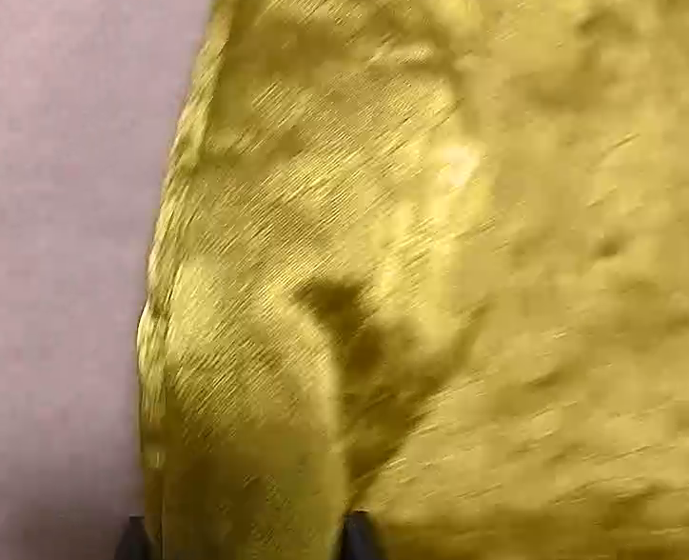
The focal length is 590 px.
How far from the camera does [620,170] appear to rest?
19.0cm

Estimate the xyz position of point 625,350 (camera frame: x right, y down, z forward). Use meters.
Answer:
(0.094, 0.020, 0.178)

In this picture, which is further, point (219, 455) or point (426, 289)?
point (426, 289)

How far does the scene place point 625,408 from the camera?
173 millimetres

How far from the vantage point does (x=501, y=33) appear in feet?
0.582

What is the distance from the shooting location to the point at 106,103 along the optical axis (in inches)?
5.86

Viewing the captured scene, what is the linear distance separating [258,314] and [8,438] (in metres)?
0.077

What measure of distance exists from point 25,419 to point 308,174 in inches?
3.79

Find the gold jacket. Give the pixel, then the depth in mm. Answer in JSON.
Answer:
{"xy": [538, 232], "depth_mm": 174}

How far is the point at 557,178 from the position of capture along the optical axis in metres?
0.180

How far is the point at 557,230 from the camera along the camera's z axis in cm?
17.7

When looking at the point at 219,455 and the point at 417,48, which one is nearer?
the point at 219,455

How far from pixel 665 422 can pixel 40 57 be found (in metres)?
0.228

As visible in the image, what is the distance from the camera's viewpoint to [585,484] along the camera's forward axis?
0.167 metres

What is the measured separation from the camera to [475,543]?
15.5 centimetres

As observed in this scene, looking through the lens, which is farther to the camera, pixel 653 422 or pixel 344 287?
pixel 653 422

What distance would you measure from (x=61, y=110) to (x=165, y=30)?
3.8 centimetres

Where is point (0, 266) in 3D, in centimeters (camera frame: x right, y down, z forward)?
(-9.0, -0.6, 13.7)
